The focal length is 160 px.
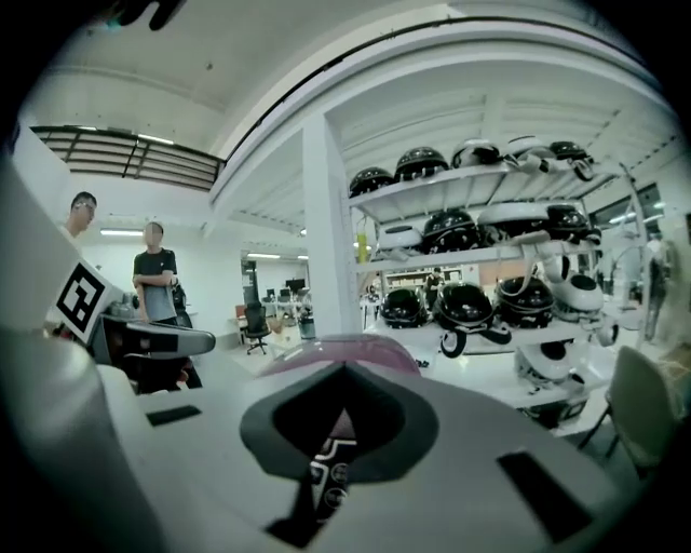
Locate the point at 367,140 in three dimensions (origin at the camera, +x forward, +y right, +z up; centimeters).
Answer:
(151.0, 24.3, 156.1)

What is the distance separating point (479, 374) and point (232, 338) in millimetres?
4645

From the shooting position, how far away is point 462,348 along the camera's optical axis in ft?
2.033

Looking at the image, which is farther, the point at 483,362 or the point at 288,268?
the point at 288,268

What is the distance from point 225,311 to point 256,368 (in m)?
1.945

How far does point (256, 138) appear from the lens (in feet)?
4.147

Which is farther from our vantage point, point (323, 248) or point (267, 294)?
point (267, 294)

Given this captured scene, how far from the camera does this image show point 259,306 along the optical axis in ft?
11.937

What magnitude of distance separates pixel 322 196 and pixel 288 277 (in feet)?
18.096

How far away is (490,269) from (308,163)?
5.299 metres

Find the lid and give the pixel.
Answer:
(352, 348)

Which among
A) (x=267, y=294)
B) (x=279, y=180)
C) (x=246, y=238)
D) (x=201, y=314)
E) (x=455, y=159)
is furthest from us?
(x=267, y=294)

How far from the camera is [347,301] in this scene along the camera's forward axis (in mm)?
978

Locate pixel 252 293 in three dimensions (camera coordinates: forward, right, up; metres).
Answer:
(5.238, -3.287, -0.492)

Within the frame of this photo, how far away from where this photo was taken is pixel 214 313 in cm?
317.8

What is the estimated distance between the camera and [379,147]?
161.3 centimetres

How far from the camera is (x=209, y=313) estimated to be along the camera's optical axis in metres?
3.088

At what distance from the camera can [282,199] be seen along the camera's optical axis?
100.89 inches
